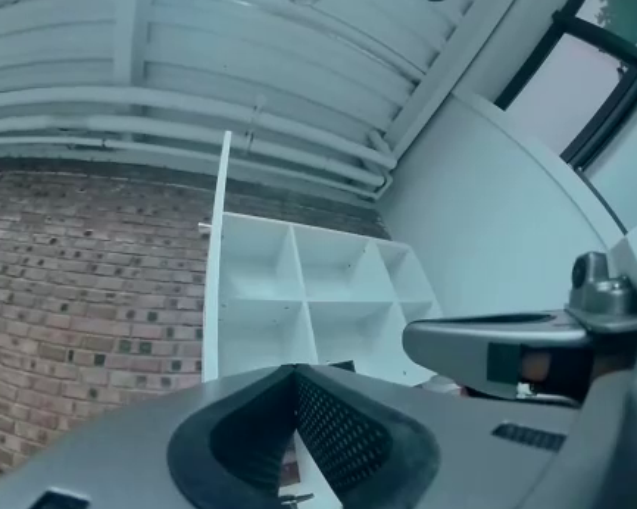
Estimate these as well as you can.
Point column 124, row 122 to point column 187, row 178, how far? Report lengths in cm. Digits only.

46.8

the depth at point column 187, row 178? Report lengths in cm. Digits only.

112.7

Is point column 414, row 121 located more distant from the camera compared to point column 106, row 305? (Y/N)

Y

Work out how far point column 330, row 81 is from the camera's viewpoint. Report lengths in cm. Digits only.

124.7

